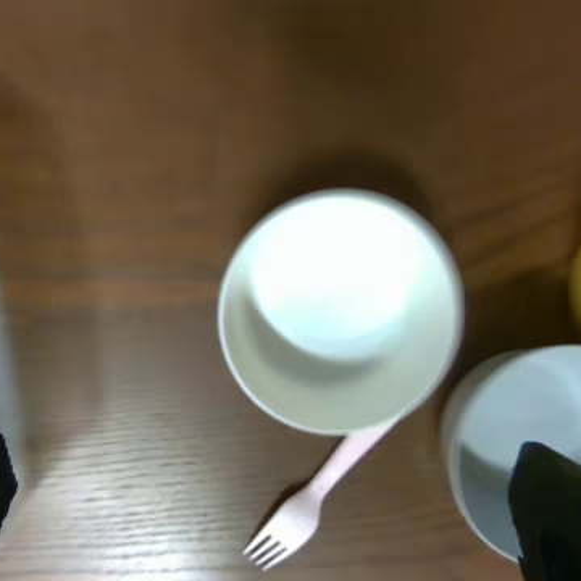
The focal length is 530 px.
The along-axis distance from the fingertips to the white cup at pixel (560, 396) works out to 189 millimeters.
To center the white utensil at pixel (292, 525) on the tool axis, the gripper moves 22 millimeters to the right and 181 millimeters down.
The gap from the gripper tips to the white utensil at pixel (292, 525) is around 235 millimeters.
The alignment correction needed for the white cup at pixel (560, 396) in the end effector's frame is 185 millimeters to the right and 119 millimeters down.
